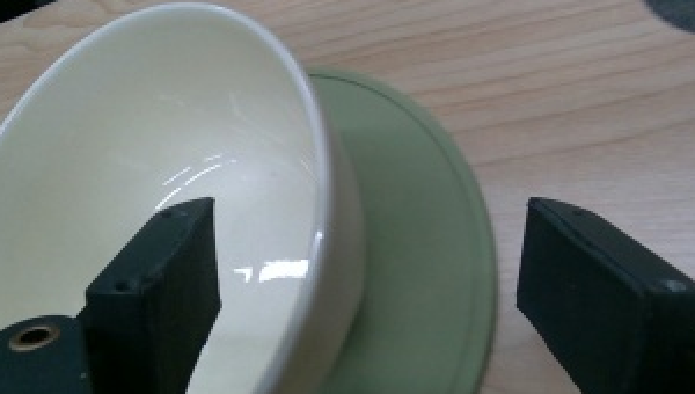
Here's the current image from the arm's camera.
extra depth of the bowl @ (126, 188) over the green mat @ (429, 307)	32 millimeters.
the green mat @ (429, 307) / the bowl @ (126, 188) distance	110 millimeters.
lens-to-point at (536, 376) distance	129 millimeters.
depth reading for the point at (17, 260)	150 millimeters.
